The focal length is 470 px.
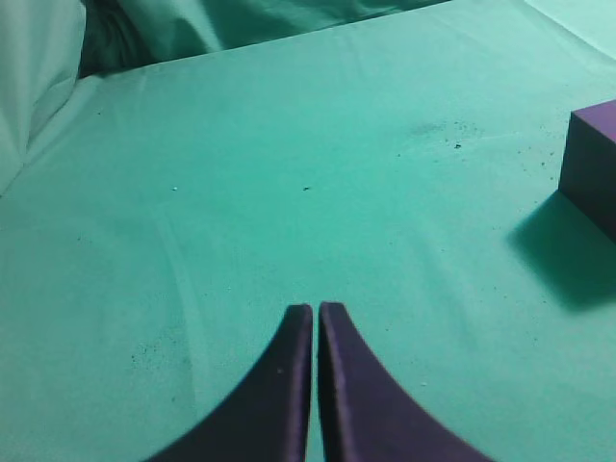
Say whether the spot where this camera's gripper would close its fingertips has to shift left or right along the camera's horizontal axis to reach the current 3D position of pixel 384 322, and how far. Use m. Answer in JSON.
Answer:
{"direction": "right", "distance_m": 0.043}

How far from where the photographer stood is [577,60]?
0.466m

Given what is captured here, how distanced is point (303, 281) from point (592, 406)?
173 mm

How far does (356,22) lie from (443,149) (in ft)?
1.072

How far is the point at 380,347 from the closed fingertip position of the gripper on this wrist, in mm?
161

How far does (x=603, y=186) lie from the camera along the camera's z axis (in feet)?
0.949

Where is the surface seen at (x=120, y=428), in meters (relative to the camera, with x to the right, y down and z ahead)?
(-0.104, 0.119, 0.266)

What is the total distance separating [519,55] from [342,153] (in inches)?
8.93

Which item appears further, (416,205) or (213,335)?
(416,205)

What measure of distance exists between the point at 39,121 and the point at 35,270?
0.830ft

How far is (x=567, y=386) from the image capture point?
0.234 metres

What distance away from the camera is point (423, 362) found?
10.17 inches

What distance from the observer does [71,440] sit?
0.876 ft

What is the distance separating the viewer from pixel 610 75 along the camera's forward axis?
1.432 feet

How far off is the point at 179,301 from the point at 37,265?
0.145 m

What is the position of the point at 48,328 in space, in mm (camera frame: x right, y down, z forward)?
(-182, 80, 336)

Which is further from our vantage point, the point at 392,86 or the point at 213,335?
the point at 392,86

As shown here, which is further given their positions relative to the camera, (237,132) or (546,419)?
(237,132)

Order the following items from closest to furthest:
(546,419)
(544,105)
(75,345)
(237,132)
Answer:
(546,419)
(75,345)
(544,105)
(237,132)

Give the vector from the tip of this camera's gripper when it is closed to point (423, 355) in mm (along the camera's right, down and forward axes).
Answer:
(61, 45, 141)

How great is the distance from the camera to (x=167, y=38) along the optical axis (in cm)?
66.3

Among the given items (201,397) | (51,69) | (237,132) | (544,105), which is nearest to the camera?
(201,397)

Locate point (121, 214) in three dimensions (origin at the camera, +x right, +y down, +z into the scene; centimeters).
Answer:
(-16.5, -0.1, 42.2)

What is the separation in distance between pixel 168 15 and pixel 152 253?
0.410m

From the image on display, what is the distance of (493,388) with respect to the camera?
241 millimetres

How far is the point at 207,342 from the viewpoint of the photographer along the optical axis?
29.9cm

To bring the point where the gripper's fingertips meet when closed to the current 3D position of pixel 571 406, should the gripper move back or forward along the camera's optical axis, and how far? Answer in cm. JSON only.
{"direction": "forward", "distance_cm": 10.5}
